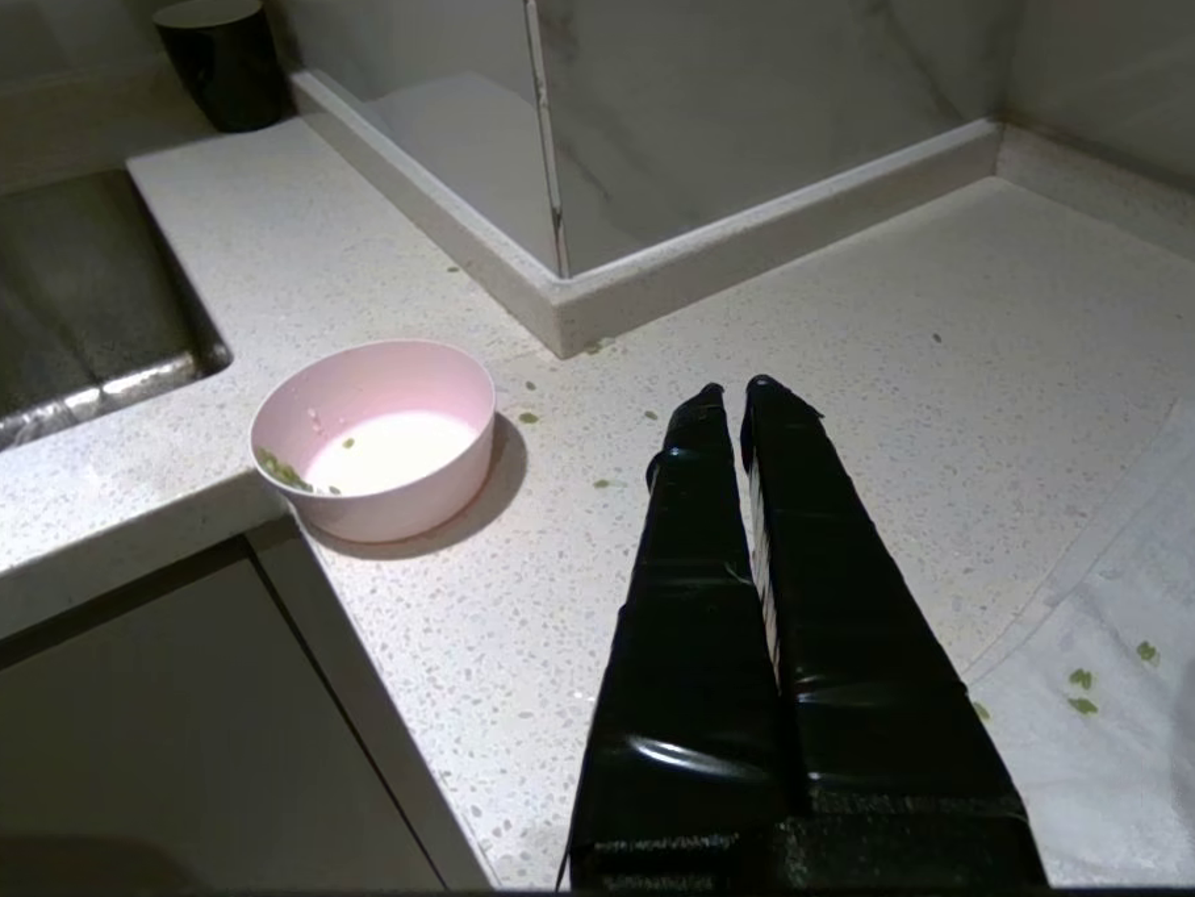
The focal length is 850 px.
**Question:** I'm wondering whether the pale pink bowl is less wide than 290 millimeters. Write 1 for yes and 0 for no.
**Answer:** 1

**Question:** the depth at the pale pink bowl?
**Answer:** 481 millimeters, roughly.

